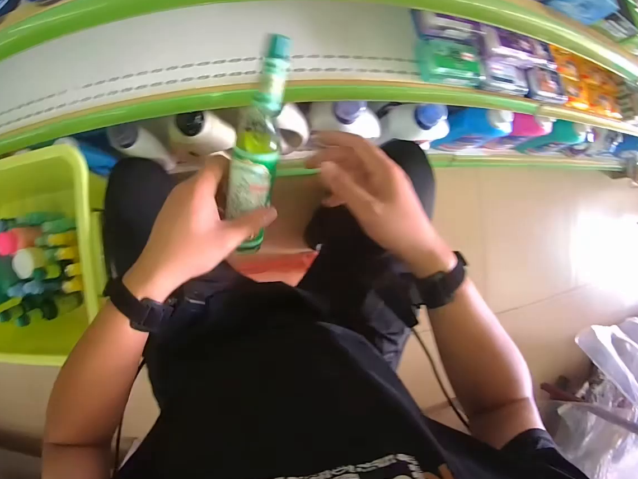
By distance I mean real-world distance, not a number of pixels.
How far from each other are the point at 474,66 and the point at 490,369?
1.583 ft

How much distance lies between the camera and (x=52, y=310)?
21.22 inches

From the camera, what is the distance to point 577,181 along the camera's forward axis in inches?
52.70

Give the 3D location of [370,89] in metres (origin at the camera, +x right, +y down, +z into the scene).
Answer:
(0.096, -0.272, 0.578)

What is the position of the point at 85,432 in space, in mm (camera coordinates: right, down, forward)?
(-224, 188, 236)

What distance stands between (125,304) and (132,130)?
481 millimetres

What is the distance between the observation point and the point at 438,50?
0.480m

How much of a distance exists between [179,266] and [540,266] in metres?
1.456

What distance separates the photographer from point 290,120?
0.648 metres

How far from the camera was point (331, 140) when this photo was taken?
376 millimetres

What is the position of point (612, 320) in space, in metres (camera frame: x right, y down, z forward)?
(2.109, 0.566, 1.727)

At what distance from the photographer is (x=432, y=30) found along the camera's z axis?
0.473m

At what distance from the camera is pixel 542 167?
1.202 metres

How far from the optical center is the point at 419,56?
508 mm

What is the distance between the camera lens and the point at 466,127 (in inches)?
31.22
